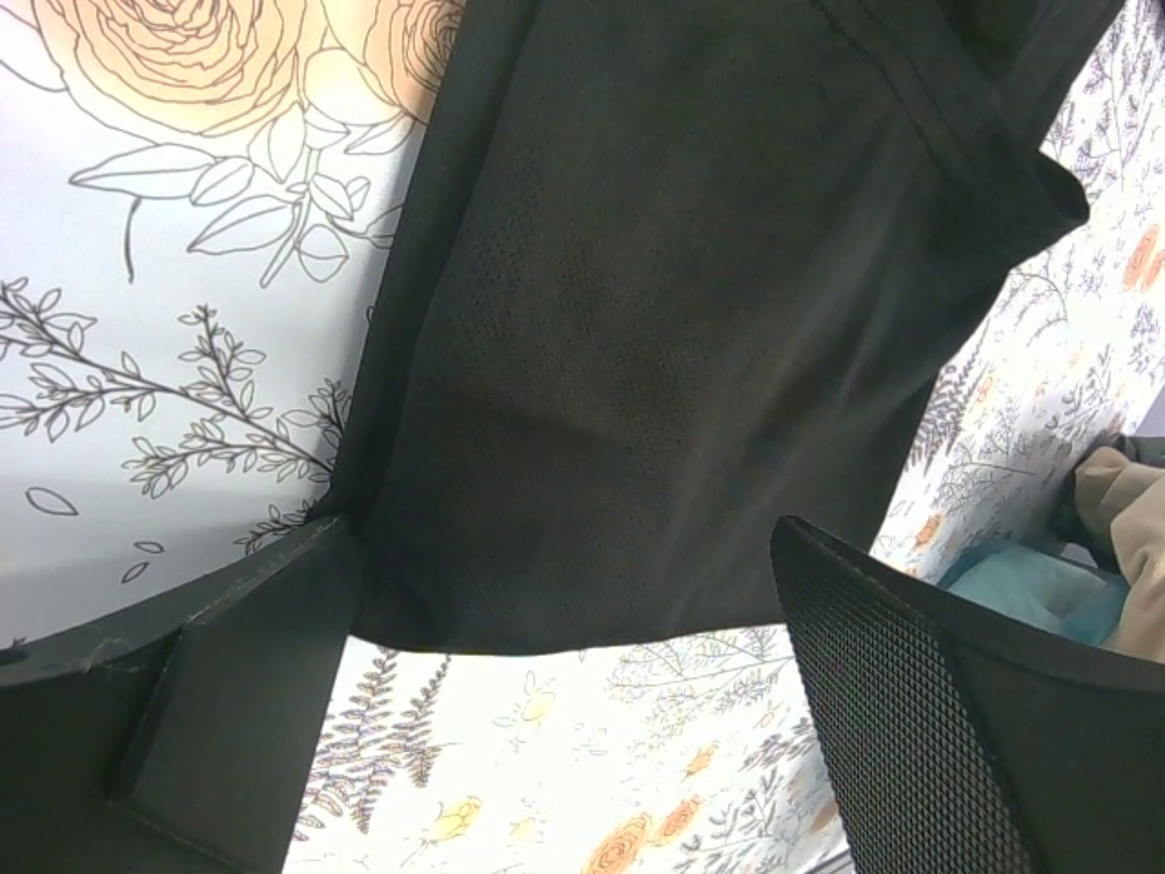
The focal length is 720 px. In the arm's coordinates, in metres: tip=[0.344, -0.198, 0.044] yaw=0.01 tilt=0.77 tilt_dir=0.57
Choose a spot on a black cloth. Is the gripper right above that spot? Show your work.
Black cloth: at (705, 237)
Going straight down, the gripper lands at: (513, 494)
Error right in the picture ≈ 0.061 m
Error up in the picture ≈ 0.047 m
Picture right, in the arm's axes = (cos(yaw), sin(yaw)) = (cos(0.01), sin(0.01)) = (1.000, 0.010)
Picture up, in the arm's axes = (-sin(yaw), cos(yaw)) = (-0.010, 1.000)
Move = error right × picture right + error up × picture up = 0.061 × (1.000, 0.010) + 0.047 × (-0.010, 1.000) = (0.061, 0.048) m
Goal = tip + move = (0.344, -0.198) + (0.061, 0.048) = (0.405, -0.150) m
Distance to move = √(0.061² + 0.048²) = 0.078 m
Lined up (within 0.02 m)? 0.078 ≥ 0.02, so no
